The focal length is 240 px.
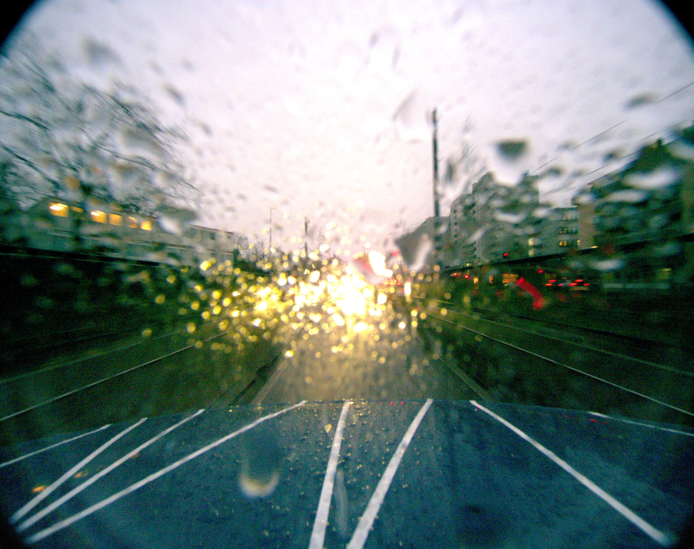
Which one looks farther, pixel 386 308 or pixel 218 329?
pixel 386 308

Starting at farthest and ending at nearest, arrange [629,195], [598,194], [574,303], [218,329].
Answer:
1. [598,194]
2. [629,195]
3. [574,303]
4. [218,329]

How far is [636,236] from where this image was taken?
31089 millimetres

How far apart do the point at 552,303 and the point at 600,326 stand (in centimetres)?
658

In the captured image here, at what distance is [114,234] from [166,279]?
15396 mm

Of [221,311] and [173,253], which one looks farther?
[173,253]

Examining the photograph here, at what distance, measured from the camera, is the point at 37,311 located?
8662mm

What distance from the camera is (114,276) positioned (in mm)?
11522

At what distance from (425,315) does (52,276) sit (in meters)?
13.6

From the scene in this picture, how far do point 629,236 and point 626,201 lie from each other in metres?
4.66

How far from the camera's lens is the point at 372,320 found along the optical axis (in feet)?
29.7

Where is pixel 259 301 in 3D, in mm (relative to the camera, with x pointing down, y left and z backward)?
(714, 2685, -7314)

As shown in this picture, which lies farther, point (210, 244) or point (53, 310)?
point (210, 244)

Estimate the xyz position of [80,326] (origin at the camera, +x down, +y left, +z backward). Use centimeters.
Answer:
(167, 907, -826)

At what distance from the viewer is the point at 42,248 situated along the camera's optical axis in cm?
2105

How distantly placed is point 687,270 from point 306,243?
41090 millimetres

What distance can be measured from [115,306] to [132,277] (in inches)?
67.7

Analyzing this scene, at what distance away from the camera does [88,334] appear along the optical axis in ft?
24.0

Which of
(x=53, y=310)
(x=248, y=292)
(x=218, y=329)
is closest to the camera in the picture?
(x=218, y=329)

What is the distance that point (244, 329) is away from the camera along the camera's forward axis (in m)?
5.72

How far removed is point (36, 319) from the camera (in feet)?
27.7

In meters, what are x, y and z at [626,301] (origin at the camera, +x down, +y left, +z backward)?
(1.24, -14.31, -12.55)

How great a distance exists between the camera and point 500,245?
79050 millimetres
